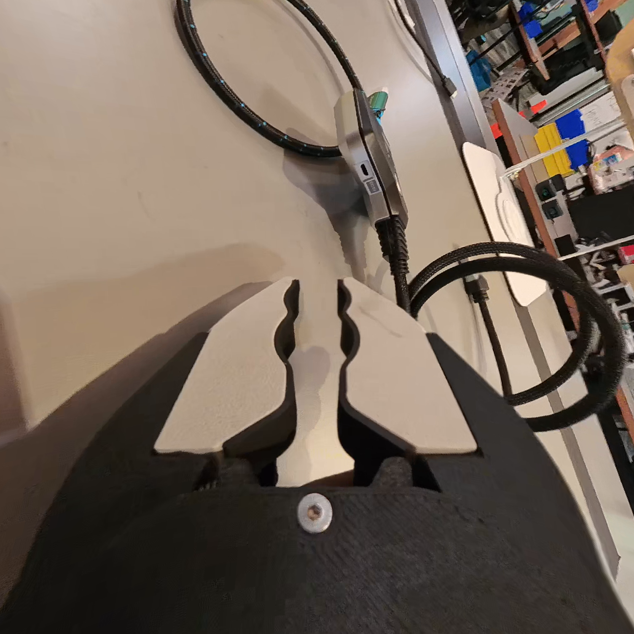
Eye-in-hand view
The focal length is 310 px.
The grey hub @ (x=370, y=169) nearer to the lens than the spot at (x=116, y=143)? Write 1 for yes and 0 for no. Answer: 0
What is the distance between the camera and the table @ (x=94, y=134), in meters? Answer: Roughly 0.117 meters
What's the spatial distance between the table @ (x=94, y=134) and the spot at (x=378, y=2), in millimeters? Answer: Roughly 376 millimeters
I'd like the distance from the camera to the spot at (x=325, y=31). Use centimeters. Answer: Roughly 21.6 centimeters
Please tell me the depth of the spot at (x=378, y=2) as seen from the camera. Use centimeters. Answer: Roughly 32.0 centimeters
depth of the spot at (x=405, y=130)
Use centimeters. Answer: Roughly 29.0 centimeters
